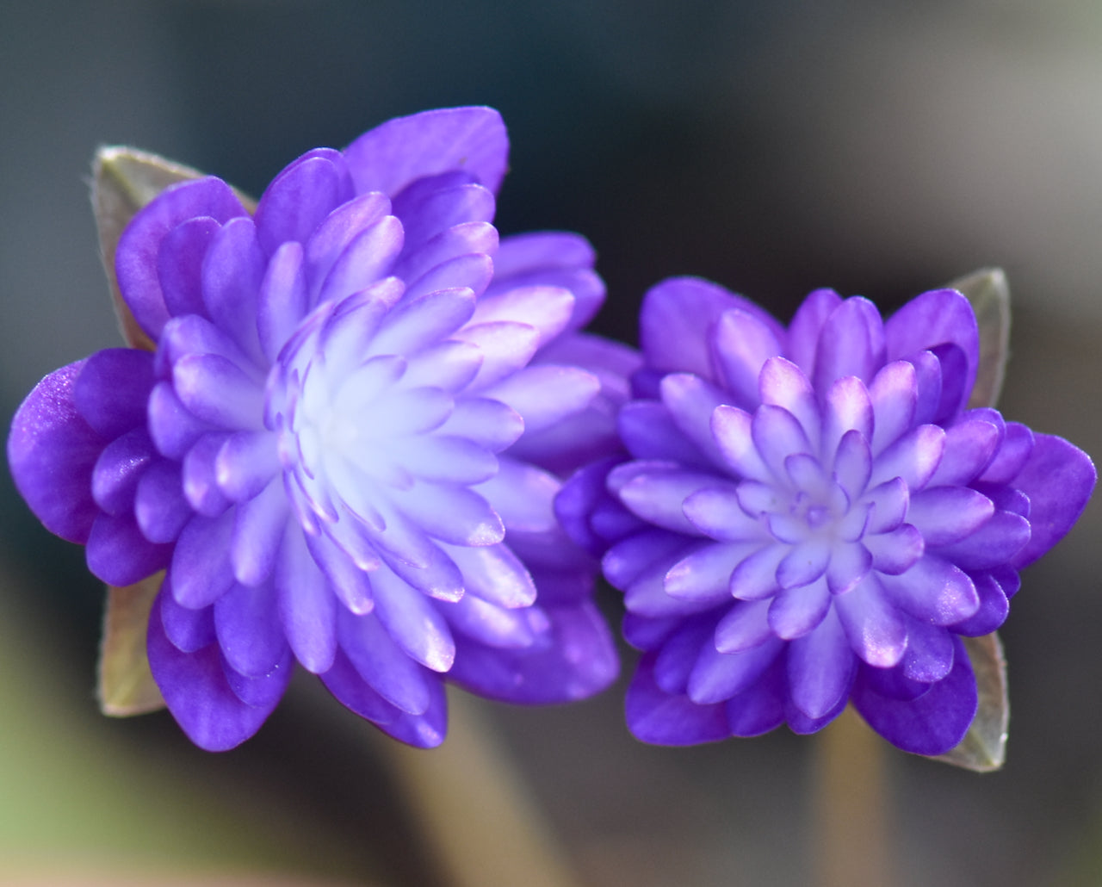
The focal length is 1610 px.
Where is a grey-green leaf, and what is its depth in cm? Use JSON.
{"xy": [122, 205], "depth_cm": 6.5}
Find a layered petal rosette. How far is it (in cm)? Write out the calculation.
Position in the image: (344, 438)
Opposite edges: (251, 734), (393, 121)
Span in the image = √((393 - 251)² + (734 - 121)²) = 629 px
Actual span ≈ 2.3 cm
Depth = focal length × actual span / span in the image = 1610 × 2.3 / 629 = 5.9 cm
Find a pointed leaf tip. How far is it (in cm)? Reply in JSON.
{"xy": [128, 651], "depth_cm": 6.5}
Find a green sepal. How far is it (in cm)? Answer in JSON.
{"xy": [990, 330], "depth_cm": 6.7}
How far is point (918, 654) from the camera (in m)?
0.06
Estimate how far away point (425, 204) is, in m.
0.06
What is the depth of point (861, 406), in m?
0.06
